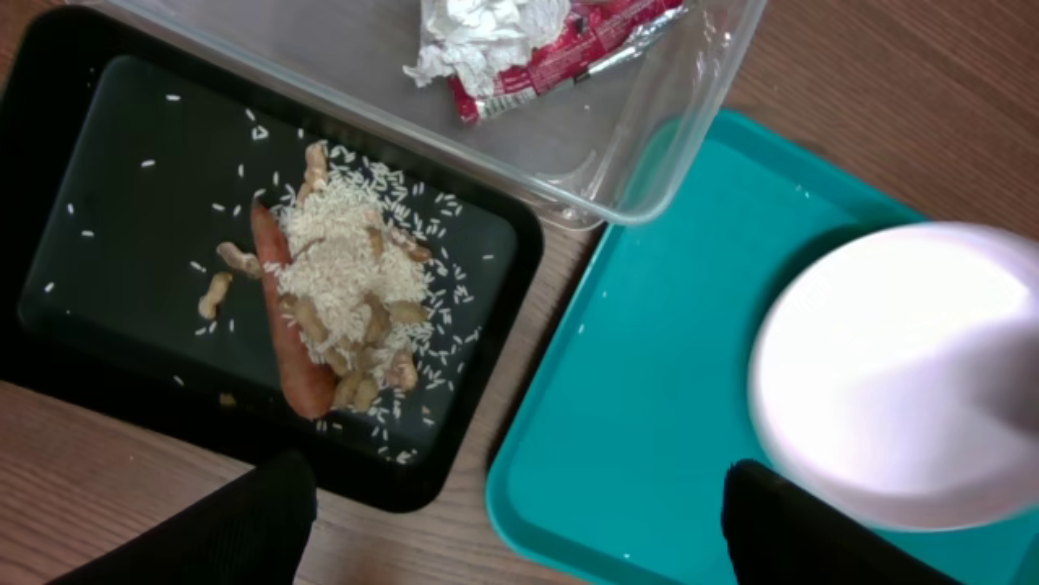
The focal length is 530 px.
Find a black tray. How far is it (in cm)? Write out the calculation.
Location: (99, 333)
Opposite edges: (159, 432), (301, 106)
Span in the image = √((301 − 159)² + (432 − 106)²) = 356 px
Actual span ≈ 19.8 cm
Depth = focal length × actual span / span in the image = 530 × 19.8 / 356 = 29.5 cm
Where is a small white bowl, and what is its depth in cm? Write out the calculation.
Location: (896, 356)
Opposite edges: (894, 229), (894, 527)
Span in the image = 527 − 229 = 298 px
Actual span ≈ 19.3 cm
Depth = focal length × actual span / span in the image = 530 × 19.3 / 298 = 34.3 cm
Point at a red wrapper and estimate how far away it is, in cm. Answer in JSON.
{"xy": [601, 23], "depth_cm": 28.6}
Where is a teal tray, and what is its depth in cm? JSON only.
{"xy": [629, 437], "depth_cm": 34.4}
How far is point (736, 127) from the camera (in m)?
0.318
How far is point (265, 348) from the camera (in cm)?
31.1
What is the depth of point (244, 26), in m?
0.291
